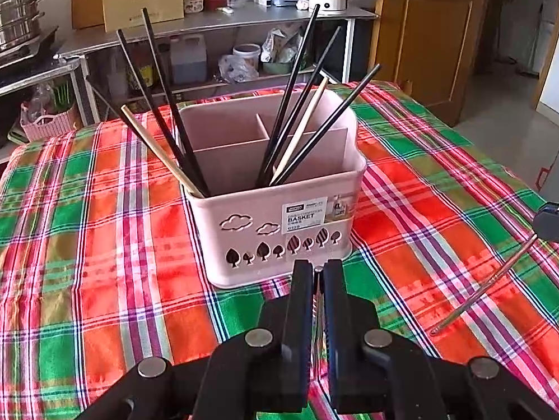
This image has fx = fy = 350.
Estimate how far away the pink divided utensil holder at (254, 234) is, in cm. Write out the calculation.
Real span ≈ 13.9 cm
Edge pixels: (187, 200), (362, 174)
Apparent span = √((362 − 187)² + (200 − 174)²) = 177 px
Distance = focal length × real span / apparent span = 350 × 13.9 / 177 = 27.5 cm
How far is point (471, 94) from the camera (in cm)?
259.3
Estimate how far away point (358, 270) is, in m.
0.330
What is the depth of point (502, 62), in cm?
317.2
